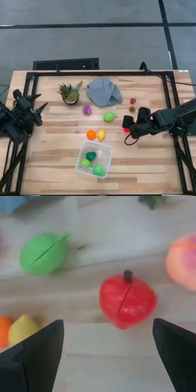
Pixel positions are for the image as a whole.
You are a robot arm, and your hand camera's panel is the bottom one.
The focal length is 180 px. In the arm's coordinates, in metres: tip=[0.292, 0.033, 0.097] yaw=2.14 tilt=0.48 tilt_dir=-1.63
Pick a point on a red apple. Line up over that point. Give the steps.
Red apple: at (127, 301)
Spot straight below the gripper: (129, 309)
Offset right in the picture ≈ -0.003 m
Offset up in the picture ≈ 0.009 m
Picture right, in the arm's axes = (cos(yaw), sin(yaw)) = (cos(2.14), sin(2.14)) = (-0.539, 0.842)
Picture up, in the arm's axes = (-sin(yaw), cos(yaw)) = (-0.842, -0.539)
Move = offset right × picture right + offset up × picture up = -0.003 × (-0.539, 0.842) + 0.009 × (-0.842, -0.539) = (-0.006, -0.007) m
New position = tip + move = (0.292, 0.033) + (-0.006, -0.007) = (0.286, 0.026) m
Length of the move = √((-0.006)² + (-0.007)²) = 0.009 m
Lined up before moving (within 0.02 m)? 0.009 < 0.02, so yes
